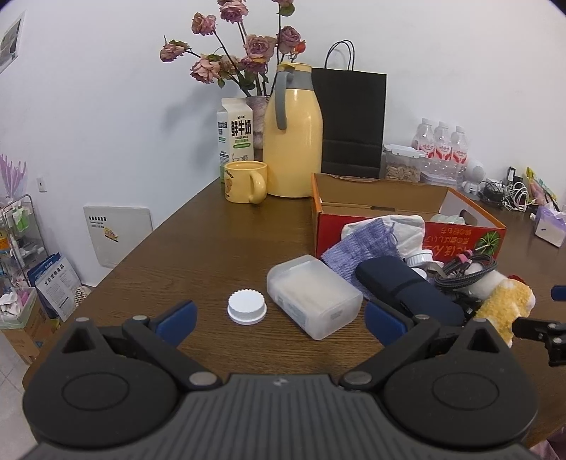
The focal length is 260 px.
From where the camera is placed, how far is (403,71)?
63.0 centimetres

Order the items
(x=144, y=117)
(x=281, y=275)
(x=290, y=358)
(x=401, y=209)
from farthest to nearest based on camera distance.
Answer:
1. (x=144, y=117)
2. (x=401, y=209)
3. (x=281, y=275)
4. (x=290, y=358)

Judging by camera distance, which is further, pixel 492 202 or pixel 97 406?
pixel 492 202

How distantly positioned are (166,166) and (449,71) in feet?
3.389

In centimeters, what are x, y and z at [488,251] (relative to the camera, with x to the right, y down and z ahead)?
(33.8, 2.4, 33.4)

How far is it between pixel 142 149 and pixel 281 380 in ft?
3.337

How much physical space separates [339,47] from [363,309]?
2.434 ft

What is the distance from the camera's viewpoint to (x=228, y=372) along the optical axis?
0.667 feet

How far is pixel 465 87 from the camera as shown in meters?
0.604

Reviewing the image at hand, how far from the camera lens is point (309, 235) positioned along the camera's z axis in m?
0.435

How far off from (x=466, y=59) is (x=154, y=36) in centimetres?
107.0

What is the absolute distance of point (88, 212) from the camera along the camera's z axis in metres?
1.008

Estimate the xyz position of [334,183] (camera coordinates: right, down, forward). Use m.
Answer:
(0.111, -0.110, 0.535)

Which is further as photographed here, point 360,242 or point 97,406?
point 360,242

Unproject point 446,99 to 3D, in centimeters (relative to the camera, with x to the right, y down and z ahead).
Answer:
(52.8, -43.7, 64.2)

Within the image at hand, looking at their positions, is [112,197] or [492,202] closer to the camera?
[492,202]

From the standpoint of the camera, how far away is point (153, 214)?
38.27 inches

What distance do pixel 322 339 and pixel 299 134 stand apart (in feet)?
1.431

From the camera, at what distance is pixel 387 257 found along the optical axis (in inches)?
12.31

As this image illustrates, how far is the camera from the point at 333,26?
1.965 feet

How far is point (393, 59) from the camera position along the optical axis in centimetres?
61.9

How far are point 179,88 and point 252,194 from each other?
1.783 ft

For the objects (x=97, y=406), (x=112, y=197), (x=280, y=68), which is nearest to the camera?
(x=97, y=406)
